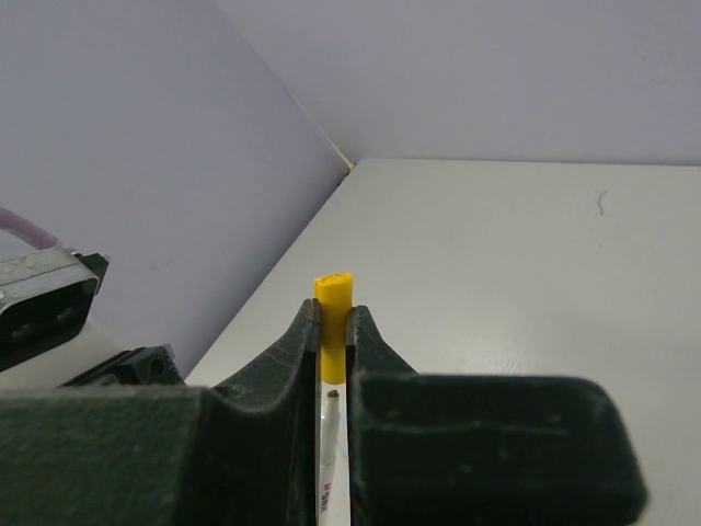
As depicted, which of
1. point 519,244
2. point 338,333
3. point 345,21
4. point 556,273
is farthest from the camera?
point 345,21

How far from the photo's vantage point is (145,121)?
666 millimetres

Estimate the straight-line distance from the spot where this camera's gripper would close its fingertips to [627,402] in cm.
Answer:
29.7

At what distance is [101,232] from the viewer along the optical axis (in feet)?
2.16

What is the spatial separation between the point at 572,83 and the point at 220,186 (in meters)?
0.57

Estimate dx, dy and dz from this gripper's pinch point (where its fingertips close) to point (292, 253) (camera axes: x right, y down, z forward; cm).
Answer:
(-11.3, -2.8, 61.1)

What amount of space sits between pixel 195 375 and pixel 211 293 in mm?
153

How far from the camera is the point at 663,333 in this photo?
0.35 m

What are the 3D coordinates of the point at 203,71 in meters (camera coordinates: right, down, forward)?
(-0.256, -0.310, 0.704)

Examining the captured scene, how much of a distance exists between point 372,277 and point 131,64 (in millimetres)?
483

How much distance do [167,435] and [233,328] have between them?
28.43 inches

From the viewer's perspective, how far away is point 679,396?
1.038ft

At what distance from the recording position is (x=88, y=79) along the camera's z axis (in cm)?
61.1

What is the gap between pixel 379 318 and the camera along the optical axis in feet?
1.78

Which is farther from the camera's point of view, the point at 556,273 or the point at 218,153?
the point at 218,153

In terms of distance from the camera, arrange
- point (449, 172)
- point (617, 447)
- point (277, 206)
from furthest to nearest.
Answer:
1. point (277, 206)
2. point (449, 172)
3. point (617, 447)

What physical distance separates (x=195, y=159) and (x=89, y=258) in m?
0.58

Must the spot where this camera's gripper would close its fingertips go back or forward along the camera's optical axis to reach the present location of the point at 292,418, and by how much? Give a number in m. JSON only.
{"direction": "back", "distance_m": 0.072}

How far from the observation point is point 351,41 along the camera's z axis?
58.3 centimetres

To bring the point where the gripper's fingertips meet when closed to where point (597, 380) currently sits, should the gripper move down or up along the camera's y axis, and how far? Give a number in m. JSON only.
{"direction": "down", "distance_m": 0.084}

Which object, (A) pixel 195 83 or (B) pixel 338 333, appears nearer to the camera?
(B) pixel 338 333

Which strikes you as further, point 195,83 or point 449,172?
point 195,83

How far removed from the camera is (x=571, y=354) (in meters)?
0.38

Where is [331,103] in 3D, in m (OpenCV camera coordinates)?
(-0.048, -0.271, 0.745)

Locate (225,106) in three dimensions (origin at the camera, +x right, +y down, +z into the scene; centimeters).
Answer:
(-23.0, -26.3, 73.8)

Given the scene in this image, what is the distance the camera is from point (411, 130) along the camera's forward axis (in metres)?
0.67

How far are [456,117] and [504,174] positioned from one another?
101 mm
